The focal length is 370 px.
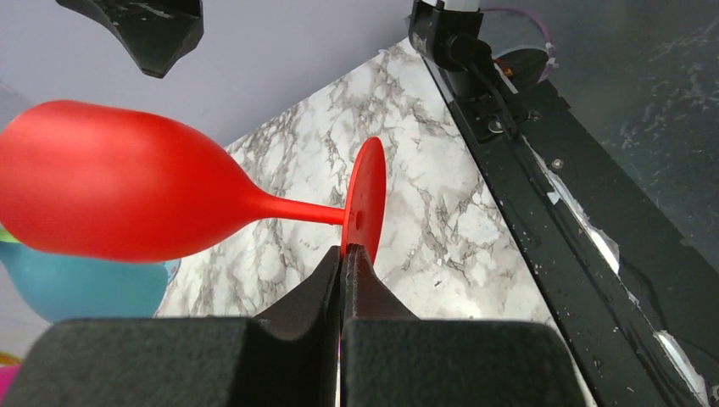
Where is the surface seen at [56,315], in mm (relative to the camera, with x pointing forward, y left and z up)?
(294, 248, -87)

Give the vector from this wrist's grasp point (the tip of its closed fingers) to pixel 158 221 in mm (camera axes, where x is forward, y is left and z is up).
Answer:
(12, 83, 13)

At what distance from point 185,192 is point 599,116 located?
44.5 centimetres

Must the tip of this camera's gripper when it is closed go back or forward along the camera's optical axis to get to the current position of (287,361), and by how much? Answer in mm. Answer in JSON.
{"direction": "back", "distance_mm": 104}

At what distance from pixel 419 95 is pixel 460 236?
283 millimetres

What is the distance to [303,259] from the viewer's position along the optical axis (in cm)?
53.0

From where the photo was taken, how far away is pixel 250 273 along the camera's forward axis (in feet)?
1.868

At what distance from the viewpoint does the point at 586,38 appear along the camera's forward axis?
488mm

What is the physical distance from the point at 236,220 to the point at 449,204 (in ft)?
1.074

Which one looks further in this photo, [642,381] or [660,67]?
[660,67]

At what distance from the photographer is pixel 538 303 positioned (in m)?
0.344

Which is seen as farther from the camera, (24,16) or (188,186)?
(24,16)

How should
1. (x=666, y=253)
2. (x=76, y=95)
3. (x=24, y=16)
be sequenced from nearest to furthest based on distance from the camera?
1. (x=666, y=253)
2. (x=24, y=16)
3. (x=76, y=95)

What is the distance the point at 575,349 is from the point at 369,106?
0.491 metres

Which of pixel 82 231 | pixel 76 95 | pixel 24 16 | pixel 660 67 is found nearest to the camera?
pixel 82 231

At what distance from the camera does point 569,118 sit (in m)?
0.434

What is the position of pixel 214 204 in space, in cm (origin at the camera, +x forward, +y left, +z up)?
(16.8, 6.8, 0.1)

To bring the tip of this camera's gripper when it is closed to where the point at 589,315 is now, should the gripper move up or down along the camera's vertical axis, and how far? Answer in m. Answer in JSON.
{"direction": "down", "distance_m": 0.075}

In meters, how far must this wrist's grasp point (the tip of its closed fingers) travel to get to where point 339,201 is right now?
0.411

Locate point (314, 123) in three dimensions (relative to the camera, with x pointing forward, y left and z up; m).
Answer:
(0.716, 0.094, 0.165)

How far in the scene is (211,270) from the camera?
24.51 inches

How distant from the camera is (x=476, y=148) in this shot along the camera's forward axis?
1.586 ft

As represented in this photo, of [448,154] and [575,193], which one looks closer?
[575,193]

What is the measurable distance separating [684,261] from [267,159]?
64.1 centimetres

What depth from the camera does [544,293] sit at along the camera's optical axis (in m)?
0.348

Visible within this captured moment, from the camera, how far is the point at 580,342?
0.311 m

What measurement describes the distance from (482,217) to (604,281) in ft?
0.451
